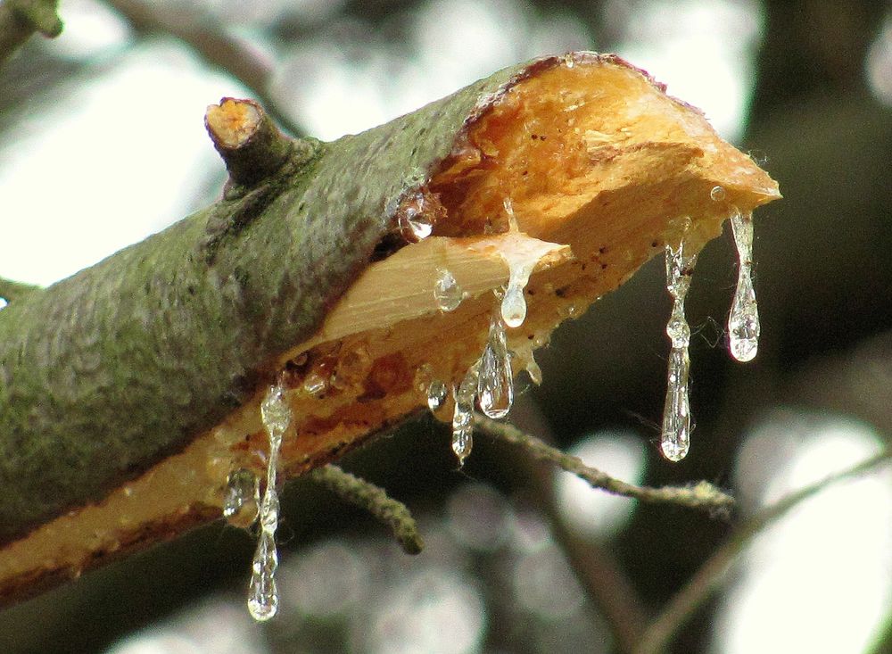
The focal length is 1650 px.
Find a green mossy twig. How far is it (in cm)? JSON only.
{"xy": [607, 482], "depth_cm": 26.4}
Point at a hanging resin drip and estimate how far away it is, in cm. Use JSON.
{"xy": [268, 511], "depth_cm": 22.4}
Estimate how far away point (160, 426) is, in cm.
21.7
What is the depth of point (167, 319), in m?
0.215
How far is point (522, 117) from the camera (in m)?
0.199
